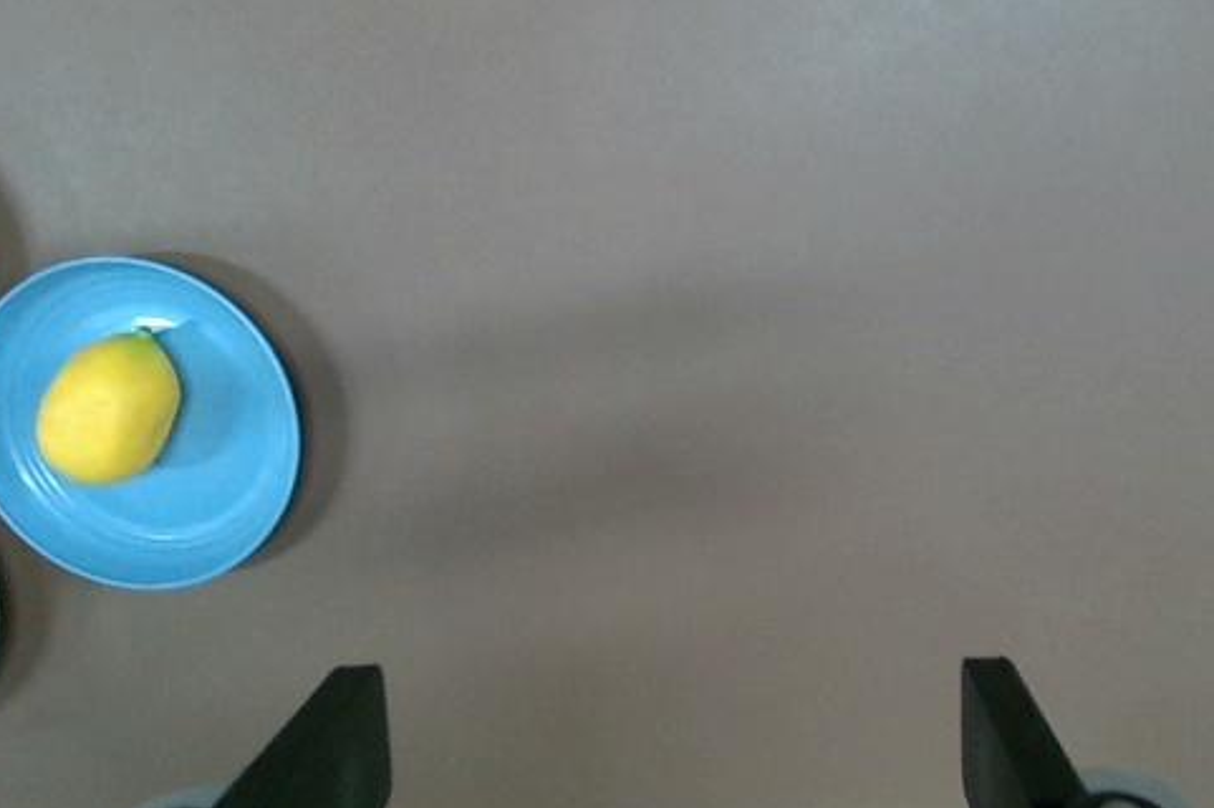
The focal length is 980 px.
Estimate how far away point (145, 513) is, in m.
0.571
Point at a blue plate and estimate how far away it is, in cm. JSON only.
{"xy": [172, 526], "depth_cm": 57.2}
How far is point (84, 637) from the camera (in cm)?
60.2
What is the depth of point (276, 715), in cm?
60.8
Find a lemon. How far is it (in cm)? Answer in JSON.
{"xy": [107, 415], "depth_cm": 51.3}
